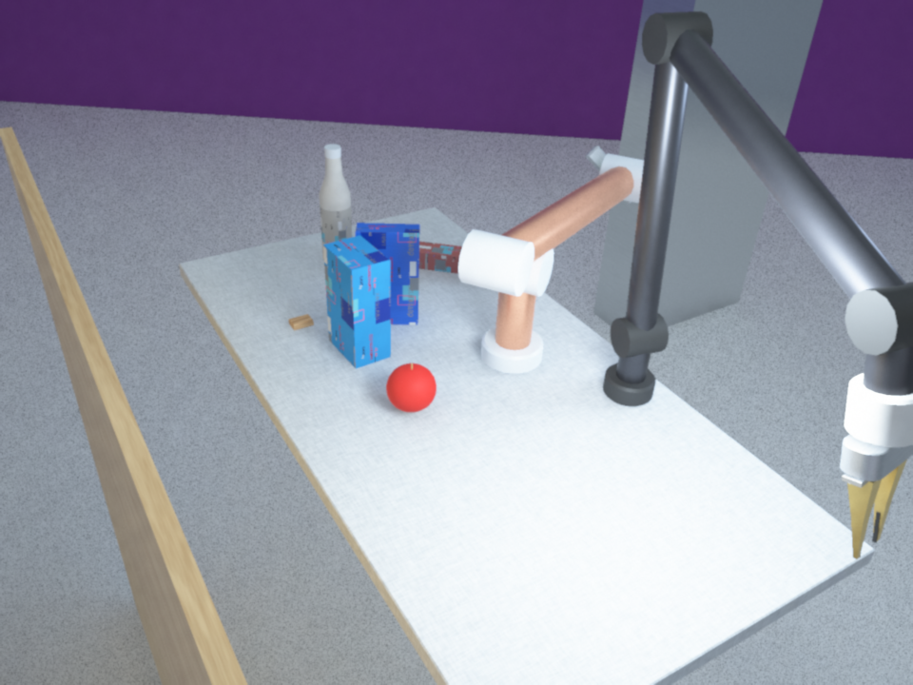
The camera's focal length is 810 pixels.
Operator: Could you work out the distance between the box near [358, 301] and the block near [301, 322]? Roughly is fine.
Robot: Approx. 0.2 metres
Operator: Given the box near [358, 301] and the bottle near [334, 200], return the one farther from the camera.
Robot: The bottle
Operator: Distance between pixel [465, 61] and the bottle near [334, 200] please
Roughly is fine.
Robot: Approx. 3.3 metres
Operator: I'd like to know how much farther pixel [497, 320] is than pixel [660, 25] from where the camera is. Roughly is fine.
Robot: Approx. 0.3 metres
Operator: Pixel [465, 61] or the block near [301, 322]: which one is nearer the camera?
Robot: The block near [301, 322]
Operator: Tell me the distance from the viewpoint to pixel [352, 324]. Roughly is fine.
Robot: Approx. 1.3 metres
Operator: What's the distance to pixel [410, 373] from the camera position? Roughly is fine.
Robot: Approx. 1.2 metres
